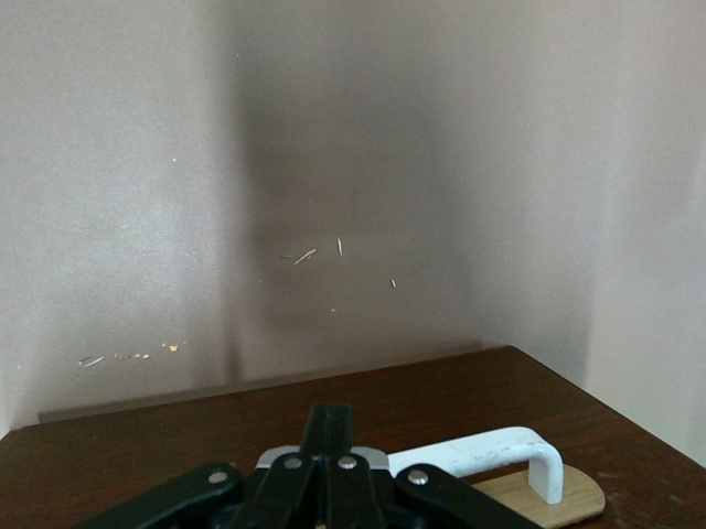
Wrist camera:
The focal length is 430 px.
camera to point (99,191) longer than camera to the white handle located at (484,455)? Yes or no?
Yes.
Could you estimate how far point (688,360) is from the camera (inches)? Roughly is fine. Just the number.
16
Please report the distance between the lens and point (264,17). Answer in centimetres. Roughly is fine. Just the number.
24
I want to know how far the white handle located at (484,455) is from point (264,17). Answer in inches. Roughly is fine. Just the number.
10
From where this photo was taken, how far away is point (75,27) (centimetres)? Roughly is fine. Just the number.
22
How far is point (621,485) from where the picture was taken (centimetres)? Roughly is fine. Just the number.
19
